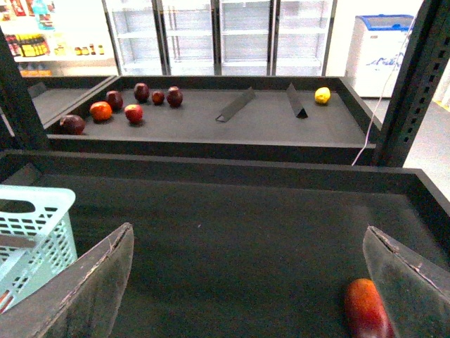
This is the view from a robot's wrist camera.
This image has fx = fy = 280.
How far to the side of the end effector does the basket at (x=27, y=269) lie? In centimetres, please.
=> 29 left
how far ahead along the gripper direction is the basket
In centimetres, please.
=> 20
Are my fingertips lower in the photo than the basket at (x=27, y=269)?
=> no
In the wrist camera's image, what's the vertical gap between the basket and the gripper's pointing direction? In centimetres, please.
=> 25 down
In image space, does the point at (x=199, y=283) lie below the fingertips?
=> yes
